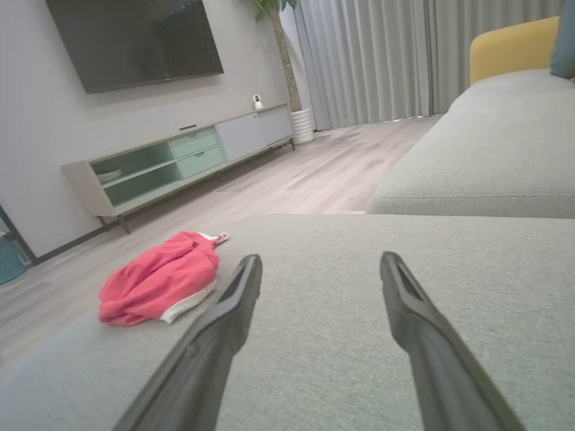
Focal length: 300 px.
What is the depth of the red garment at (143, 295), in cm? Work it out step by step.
Actual span ≈ 15.0 cm
Opposite edges: (104, 322), (214, 249)
Apparent span = √((214 − 104)² + (322 − 249)²) = 132 px
Depth = focal length × actual span / apparent span = 300 × 15.0 / 132 = 34.1 cm
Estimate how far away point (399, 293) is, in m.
0.086
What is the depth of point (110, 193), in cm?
185.7
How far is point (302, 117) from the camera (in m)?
3.381
